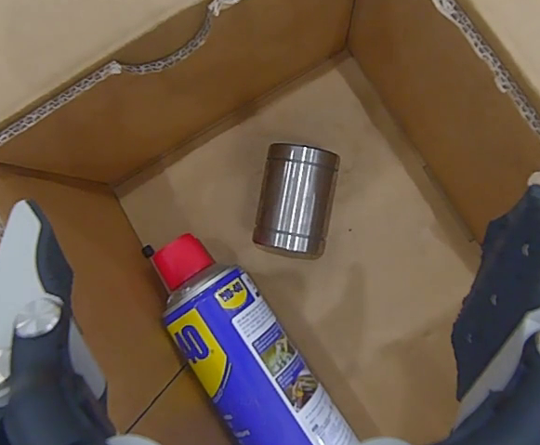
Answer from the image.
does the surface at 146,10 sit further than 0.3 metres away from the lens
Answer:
no
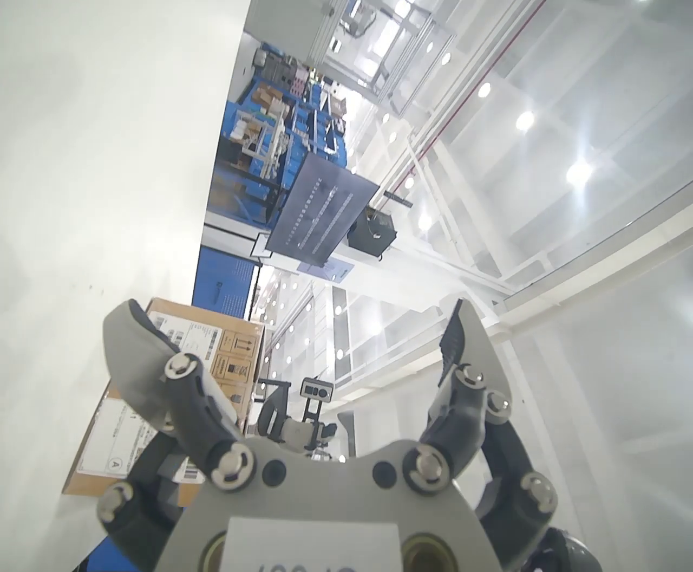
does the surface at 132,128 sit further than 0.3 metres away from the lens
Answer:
no
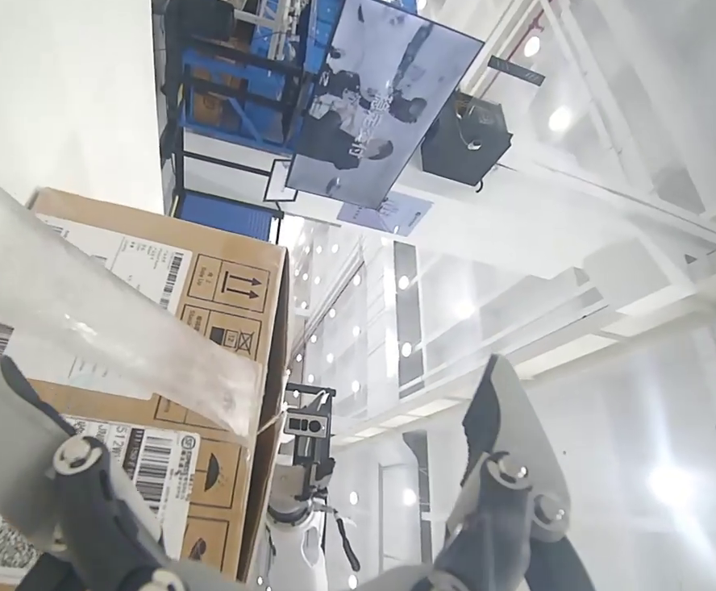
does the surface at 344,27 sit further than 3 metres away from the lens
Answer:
no
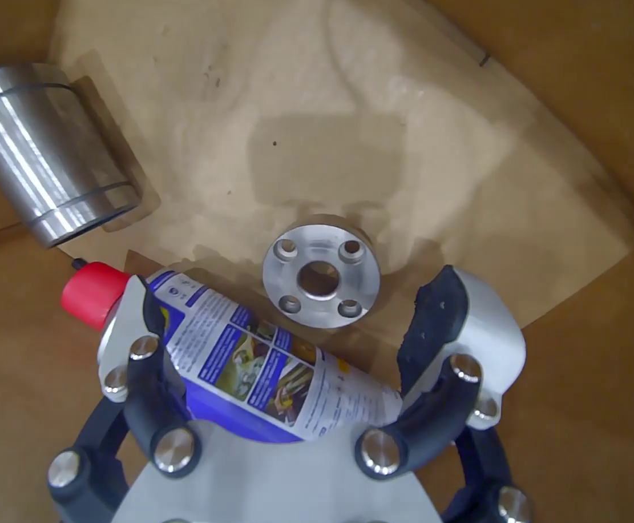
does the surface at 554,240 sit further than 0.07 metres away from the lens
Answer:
yes
